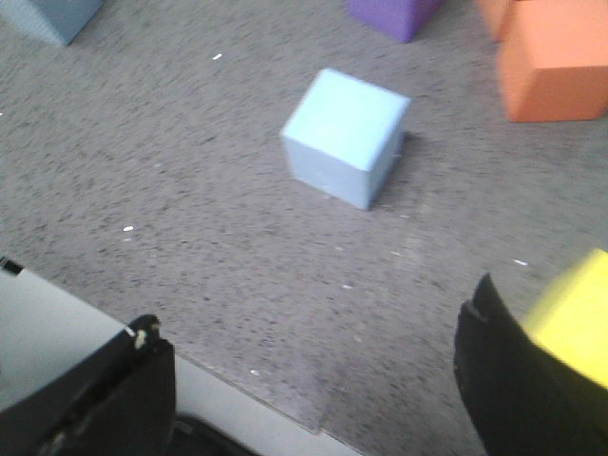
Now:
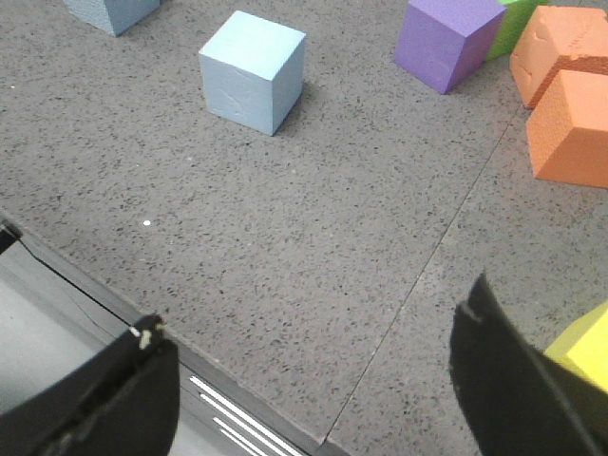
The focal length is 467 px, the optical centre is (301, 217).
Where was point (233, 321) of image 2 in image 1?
[220, 327]
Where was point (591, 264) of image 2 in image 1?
[574, 208]
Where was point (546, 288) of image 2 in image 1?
[527, 242]
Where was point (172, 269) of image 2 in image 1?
[159, 283]
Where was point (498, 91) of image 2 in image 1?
[463, 28]
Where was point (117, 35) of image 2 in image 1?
[66, 45]
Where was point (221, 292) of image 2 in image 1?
[206, 299]
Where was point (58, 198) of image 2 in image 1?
[41, 231]
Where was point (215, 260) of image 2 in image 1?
[196, 269]
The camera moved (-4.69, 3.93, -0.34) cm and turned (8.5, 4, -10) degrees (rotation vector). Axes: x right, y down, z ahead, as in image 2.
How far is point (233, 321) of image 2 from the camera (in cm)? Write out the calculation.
Match in image 1: (220, 327)
Lens distortion: small
Corrected for the turn = (220, 327) rotated by (-8.5, -4, 10) degrees = (156, 385)
Parallax in x = 156 - 233 = -77 px
Pixels from centre = 156 - 301 = -145 px
Depth = (focal length * move right - pixels from centre * move ahead) / parallax = (467 * (-4.69) - (-145) * (-0.34)) / (-77) = (-2190.23 - 49.3) / (-77) = -2239.53 / (-77) = 29.1 cm
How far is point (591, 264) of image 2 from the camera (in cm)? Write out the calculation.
Match in image 1: (574, 208)
Lens distortion: small
Corrected for the turn = (574, 208) rotated by (-8.5, -4, 10) degrees = (527, 320)
Parallax in x = 527 - 591 = -64 px
Pixels from centre = 527 - 301 = 226 px
Depth = (focal length * move right - pixels from centre * move ahead) / parallax = (467 * (-4.69) - 226 * (-0.34)) / (-64) = (-2190.23 - (-76.84)) / (-64) = -2113.39 / (-64) = 33.0 cm
